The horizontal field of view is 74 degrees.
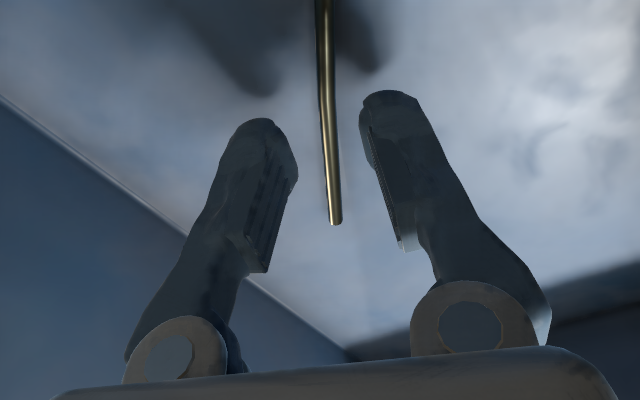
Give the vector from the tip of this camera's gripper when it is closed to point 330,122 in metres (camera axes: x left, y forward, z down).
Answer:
(-0.002, 0.020, -0.009)

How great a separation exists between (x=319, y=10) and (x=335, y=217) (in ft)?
0.273

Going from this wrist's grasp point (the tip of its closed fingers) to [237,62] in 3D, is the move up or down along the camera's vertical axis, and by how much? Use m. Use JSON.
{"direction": "up", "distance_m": 0.026}

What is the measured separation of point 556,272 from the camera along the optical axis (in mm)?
209

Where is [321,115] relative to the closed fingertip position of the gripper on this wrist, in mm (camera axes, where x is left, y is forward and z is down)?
(1, 19, -11)

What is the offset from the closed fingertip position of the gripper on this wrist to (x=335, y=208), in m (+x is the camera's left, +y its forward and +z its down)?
(-0.004, 0.049, 0.021)

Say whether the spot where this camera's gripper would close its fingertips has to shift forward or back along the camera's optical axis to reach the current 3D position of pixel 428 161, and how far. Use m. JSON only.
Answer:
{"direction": "back", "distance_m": 0.027}

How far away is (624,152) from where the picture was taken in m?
0.156

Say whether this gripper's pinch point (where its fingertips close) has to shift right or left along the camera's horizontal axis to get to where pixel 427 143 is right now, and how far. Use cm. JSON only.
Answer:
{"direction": "right", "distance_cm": 2.3}

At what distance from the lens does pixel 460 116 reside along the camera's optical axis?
5.79 inches

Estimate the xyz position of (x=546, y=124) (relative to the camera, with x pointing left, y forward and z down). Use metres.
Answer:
(-0.080, 0.149, -0.027)

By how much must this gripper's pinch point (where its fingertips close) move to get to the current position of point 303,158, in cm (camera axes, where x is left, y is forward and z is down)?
(0.8, 4.0, 0.2)

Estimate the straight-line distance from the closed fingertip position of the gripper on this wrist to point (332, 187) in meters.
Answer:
0.043

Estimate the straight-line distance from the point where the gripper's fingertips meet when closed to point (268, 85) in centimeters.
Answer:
3.4

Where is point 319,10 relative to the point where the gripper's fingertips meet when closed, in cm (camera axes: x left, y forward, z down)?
(0.2, -0.5, -3.5)

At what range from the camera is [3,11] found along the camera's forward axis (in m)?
0.125

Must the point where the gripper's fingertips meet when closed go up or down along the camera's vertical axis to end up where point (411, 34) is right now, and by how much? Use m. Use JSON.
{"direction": "up", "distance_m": 0.032}

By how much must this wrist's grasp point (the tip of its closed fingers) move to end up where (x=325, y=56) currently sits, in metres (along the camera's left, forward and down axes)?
(0.000, 0.004, -0.025)
